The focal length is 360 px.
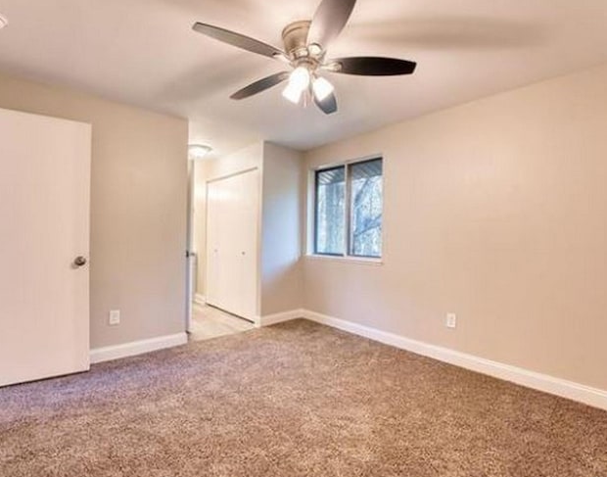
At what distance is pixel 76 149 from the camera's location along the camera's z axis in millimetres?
2714

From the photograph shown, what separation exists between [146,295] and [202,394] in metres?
1.25

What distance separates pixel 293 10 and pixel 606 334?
268cm

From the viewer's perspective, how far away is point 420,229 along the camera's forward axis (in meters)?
3.32

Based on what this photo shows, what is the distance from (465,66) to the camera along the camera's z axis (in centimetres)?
233

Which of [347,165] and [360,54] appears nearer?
[360,54]

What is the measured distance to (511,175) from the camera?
8.91 ft

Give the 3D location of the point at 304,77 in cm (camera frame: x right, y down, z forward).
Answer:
(1, -85, 190)

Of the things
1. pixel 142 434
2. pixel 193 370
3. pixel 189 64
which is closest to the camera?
pixel 142 434

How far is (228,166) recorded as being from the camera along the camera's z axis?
4.86m

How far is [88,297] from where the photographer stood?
2.81 meters

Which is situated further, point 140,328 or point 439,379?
point 140,328

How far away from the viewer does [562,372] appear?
8.08 feet

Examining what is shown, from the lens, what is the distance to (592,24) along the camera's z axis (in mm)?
1860

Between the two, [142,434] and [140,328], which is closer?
[142,434]

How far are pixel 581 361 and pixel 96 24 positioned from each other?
3575mm

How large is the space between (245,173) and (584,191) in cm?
343

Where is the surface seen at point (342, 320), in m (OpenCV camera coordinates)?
(0.44, 0.93, 4.09)

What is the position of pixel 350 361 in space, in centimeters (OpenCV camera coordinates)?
(41, 105, 308)

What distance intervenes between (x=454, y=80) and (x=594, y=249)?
1.47m

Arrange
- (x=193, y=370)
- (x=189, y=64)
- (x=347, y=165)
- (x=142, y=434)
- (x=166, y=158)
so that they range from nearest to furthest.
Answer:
(x=142, y=434) < (x=189, y=64) < (x=193, y=370) < (x=166, y=158) < (x=347, y=165)

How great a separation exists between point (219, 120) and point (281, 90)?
97 cm

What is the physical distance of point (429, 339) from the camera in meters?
3.25
